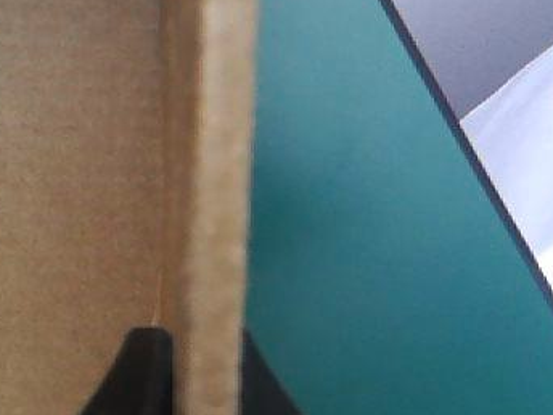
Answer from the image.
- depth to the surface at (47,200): 163mm.
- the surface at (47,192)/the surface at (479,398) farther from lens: The surface at (479,398).
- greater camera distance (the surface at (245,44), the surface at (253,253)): The surface at (253,253).
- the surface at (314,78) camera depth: 190mm.
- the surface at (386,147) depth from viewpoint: 196mm.
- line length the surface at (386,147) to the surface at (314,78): 24mm.
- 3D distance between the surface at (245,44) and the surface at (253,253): 128mm.
